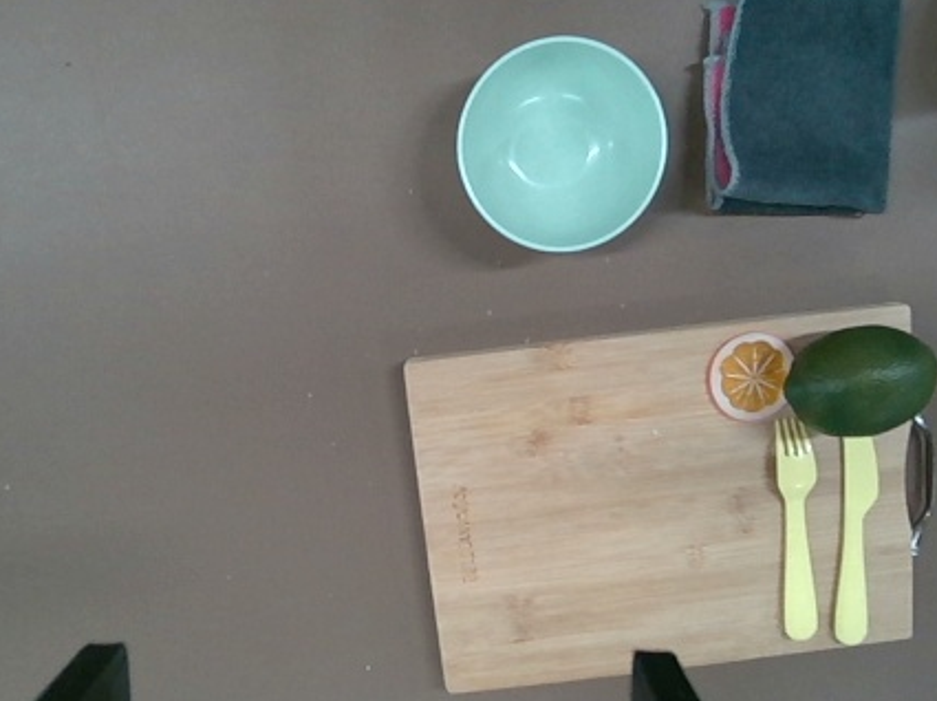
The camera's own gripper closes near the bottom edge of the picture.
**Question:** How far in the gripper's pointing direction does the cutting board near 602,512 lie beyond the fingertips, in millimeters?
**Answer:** 396

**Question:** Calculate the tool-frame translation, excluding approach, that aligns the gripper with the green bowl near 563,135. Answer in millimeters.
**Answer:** right: 87, then up: 155

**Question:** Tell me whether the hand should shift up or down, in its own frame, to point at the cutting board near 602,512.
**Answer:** down

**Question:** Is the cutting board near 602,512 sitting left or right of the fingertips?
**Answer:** right

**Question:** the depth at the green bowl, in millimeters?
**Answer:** 522

